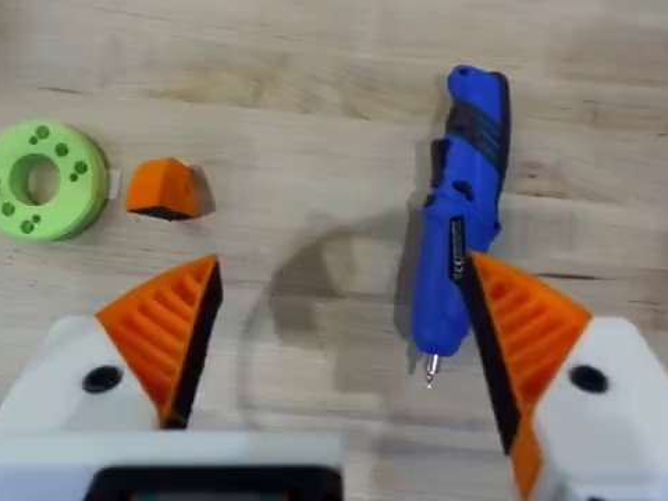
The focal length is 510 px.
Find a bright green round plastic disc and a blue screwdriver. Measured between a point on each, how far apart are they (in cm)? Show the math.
Bright green round plastic disc: at (35, 141), depth ≈ 37.2 cm
Blue screwdriver: at (471, 153), depth ≈ 35.2 cm
Difference across the image ≈ 31.3 cm
Depth difference = 37.2 - 35.2 = 2.0 cm
Straight-line distance = √(difference across the image² + depth difference²) = √(31.3² + 2.0²) = 31.4 cm
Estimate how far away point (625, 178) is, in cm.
38.9
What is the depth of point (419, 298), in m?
0.352
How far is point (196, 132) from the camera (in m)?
0.390
